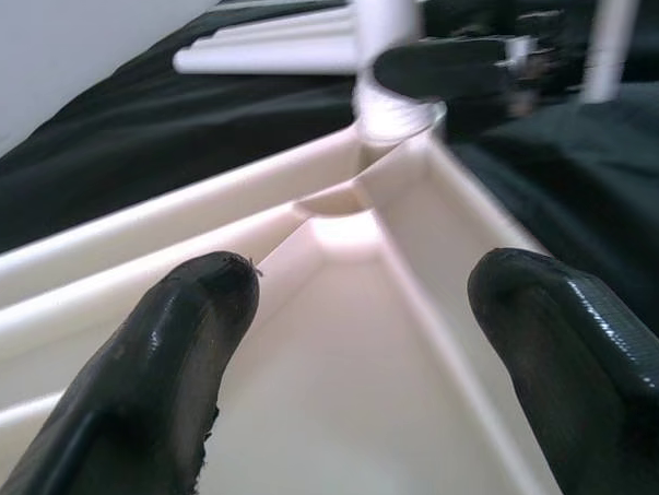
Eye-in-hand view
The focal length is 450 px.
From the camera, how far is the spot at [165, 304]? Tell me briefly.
The camera sees the spot at [165, 304] at a depth of 0.07 m.

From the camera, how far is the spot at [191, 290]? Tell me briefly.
The camera sees the spot at [191, 290] at a depth of 0.07 m.

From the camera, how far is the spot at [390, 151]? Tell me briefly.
The camera sees the spot at [390, 151] at a depth of 0.24 m.

